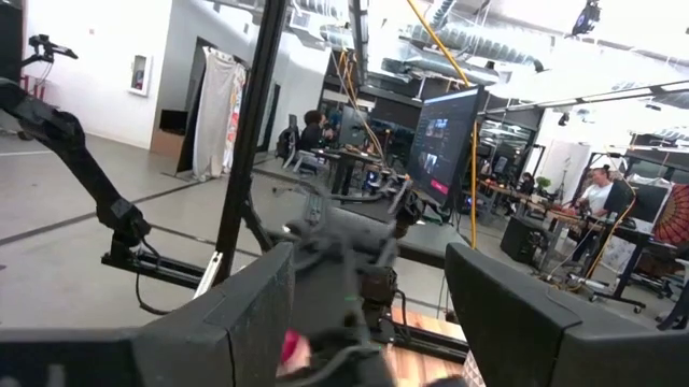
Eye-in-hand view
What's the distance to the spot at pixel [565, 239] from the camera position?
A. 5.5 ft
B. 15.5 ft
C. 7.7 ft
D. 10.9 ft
B.
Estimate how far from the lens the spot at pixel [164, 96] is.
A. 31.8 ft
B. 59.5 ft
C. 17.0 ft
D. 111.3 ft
C.
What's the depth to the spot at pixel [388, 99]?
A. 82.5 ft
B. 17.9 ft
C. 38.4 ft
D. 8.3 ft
B.
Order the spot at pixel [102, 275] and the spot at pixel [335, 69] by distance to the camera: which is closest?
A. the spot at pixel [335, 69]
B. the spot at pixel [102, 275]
B.
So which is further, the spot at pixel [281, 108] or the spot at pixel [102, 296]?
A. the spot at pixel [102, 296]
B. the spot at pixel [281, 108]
B.
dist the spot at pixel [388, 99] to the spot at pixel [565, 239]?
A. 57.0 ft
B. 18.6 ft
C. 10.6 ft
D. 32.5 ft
C.
